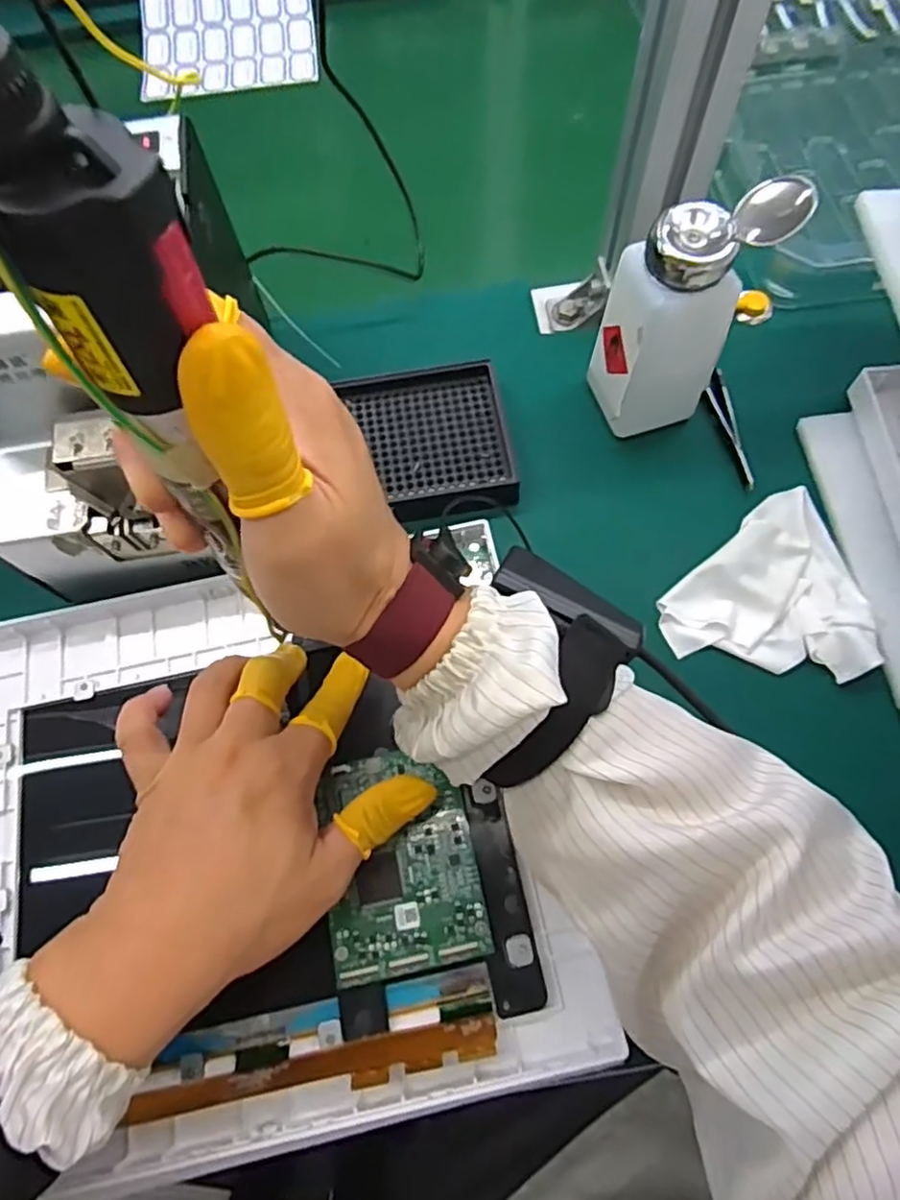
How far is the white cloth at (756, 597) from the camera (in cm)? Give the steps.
Edge pixels: (762, 501), (858, 678)
Real size ~ 11.0 cm
Size in the image = sqrt((858 - 762)**2 + (678 - 501)**2) = 201 px
Focal length ~ 670 px
Distance = focal length * real size / size in the image = 670 * 11.0 / 201 = 36.7 cm
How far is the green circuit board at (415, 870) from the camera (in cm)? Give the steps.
Edge pixels: (378, 751), (423, 974)
Real size ~ 10.5 cm
Size in the image = sqrt((423 - 378)**2 + (974 - 751)**2) = 227 px
Distance = focal length * real size / size in the image = 670 * 10.5 / 227 = 31.0 cm
